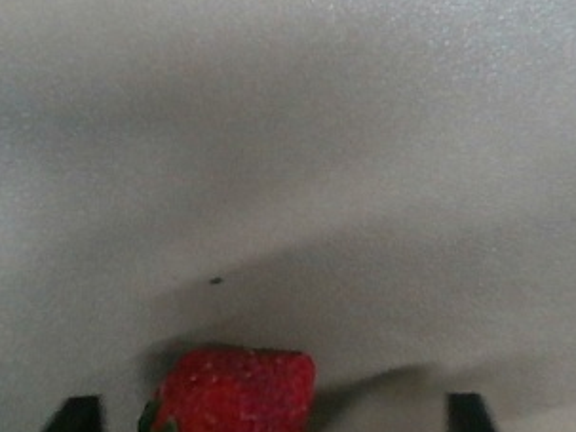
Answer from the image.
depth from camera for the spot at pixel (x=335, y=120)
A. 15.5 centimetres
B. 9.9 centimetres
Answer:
A.
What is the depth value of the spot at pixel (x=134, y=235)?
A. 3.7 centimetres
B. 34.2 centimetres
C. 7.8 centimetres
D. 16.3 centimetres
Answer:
D.
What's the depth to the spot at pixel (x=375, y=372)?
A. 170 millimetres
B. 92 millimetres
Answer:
A.
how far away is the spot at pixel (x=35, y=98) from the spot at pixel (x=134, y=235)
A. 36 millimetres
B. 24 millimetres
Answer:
A.
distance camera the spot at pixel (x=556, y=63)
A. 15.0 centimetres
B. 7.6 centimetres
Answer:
A.
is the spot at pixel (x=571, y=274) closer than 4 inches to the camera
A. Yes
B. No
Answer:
B.
